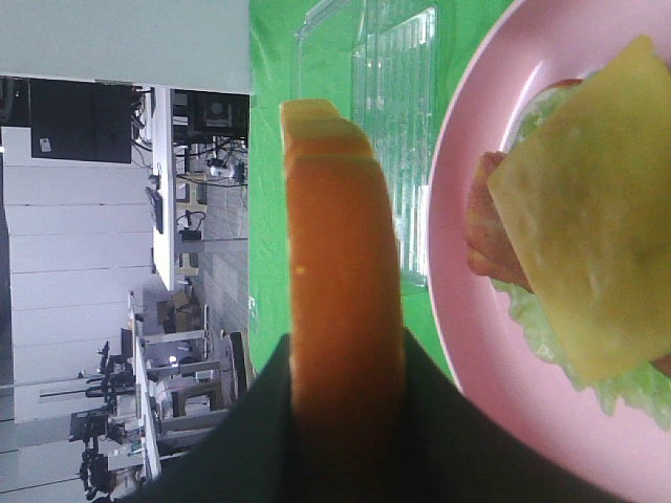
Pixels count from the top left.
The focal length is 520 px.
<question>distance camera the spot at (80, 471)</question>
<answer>Roughly 496.0 centimetres</answer>
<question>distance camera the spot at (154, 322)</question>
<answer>Roughly 533.2 centimetres</answer>
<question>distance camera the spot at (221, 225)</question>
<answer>Roughly 426.5 centimetres</answer>
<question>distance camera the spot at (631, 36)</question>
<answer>Roughly 19.0 centimetres</answer>
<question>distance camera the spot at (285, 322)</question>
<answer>Roughly 59.7 centimetres</answer>
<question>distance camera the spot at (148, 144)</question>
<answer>Roughly 241.1 centimetres</answer>
